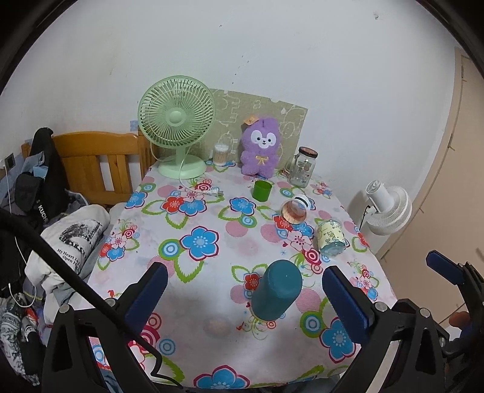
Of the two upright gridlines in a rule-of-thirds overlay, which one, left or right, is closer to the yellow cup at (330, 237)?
right
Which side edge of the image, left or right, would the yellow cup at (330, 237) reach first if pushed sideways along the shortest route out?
right
